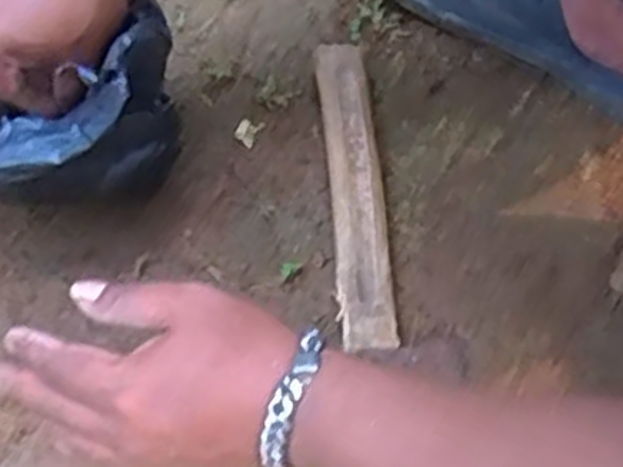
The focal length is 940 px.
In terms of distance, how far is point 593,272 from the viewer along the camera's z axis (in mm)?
630

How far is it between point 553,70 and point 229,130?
24.3 centimetres

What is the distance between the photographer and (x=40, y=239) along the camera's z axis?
0.654 meters

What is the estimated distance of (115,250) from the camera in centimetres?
64.3

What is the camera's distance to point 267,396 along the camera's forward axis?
425 mm

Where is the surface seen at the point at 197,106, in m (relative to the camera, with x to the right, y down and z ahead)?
(-0.083, -0.094, 0.699)

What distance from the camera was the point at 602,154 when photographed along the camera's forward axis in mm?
674

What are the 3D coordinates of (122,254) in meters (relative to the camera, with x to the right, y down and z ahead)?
(-0.127, 0.015, 0.640)

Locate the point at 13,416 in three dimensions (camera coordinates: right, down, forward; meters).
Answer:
(-0.186, 0.115, 0.595)

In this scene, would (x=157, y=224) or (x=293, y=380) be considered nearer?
(x=293, y=380)

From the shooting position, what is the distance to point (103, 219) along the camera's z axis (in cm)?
65.7

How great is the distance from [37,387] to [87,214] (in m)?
0.225

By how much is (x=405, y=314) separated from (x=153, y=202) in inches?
7.64

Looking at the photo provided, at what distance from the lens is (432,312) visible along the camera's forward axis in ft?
2.028

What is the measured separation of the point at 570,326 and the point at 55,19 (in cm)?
37.2

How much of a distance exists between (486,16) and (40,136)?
1.111 feet

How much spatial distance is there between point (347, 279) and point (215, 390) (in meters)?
0.208

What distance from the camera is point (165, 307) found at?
43.6 centimetres

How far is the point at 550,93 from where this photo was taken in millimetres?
696
